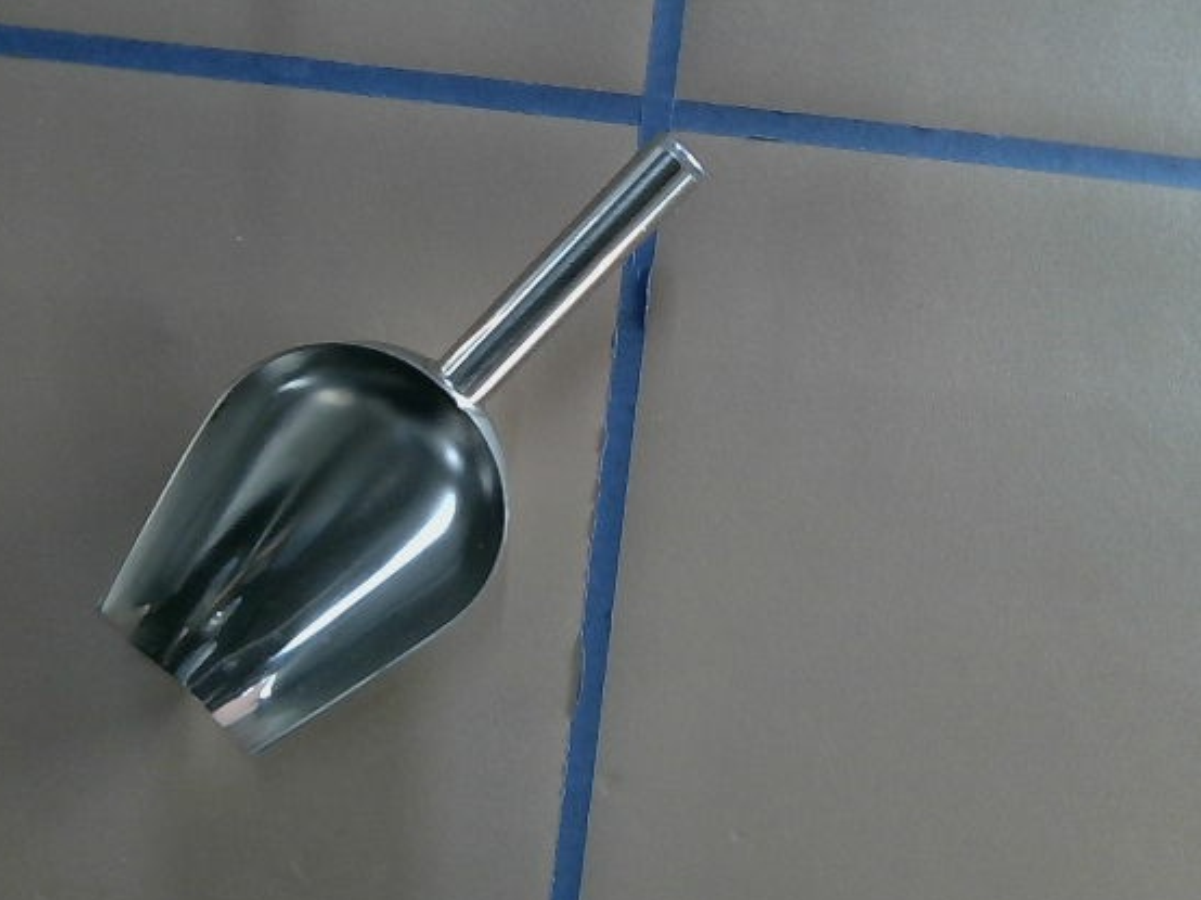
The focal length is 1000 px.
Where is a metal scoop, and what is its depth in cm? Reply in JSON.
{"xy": [326, 523], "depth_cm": 31.0}
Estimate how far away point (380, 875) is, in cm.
35.1
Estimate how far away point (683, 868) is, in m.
0.35
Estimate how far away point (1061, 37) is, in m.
0.33
